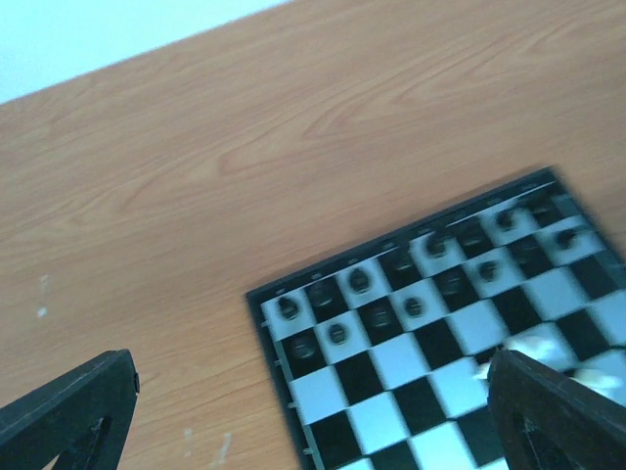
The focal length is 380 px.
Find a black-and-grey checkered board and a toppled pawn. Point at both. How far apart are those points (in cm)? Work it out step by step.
Black-and-grey checkered board: pixel (379, 391), depth ≈ 27.3 cm
Toppled pawn: pixel (359, 283), depth ≈ 30.1 cm
Difference across the image ≈ 7.5 cm
Depth difference = 30.1 - 27.3 = 2.8 cm
Total distance = sqrt(difference across the image^2 + depth difference^2) = sqrt(7.5^2 + 2.8^2) = 8.0 cm
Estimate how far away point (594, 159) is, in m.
0.331
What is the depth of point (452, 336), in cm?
27.9
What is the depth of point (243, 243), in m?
0.349
